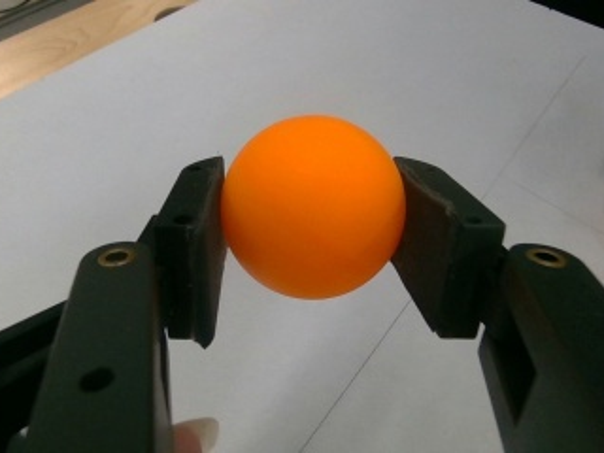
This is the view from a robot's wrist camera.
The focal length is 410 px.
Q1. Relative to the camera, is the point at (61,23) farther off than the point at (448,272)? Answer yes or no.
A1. Yes.

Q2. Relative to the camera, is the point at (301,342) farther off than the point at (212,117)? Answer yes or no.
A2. No.

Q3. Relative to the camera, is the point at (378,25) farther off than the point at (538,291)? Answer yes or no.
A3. Yes.

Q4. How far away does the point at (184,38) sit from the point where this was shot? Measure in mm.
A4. 337 mm.

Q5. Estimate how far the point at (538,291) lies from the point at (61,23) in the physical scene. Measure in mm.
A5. 459 mm.

